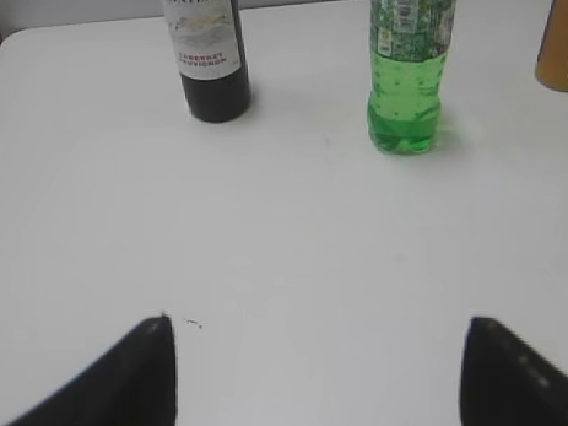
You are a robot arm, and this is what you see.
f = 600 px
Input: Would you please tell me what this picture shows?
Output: A pale tabletop with a few drink containers standing along its far side, seen between two dark, blurry gripper fingers at the bottom corners.
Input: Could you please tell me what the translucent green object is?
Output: It is a green bottle.
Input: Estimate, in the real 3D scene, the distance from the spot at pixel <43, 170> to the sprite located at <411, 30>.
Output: Around 30.7 centimetres
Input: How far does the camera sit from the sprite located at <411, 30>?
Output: Around 39.1 centimetres
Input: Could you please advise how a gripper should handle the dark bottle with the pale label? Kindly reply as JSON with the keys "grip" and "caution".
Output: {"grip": "Close the jaws evenly around the body of the bottle and keep it upright while lifting.", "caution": "It may be made of glass, so move slowly and avoid knocking or dropping it."}
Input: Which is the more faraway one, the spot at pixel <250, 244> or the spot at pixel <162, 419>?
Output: The spot at pixel <250, 244>
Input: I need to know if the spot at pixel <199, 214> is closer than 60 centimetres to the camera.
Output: Yes
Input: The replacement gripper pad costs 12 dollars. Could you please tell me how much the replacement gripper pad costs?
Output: The replacement gripper pad costs 12 dollars.
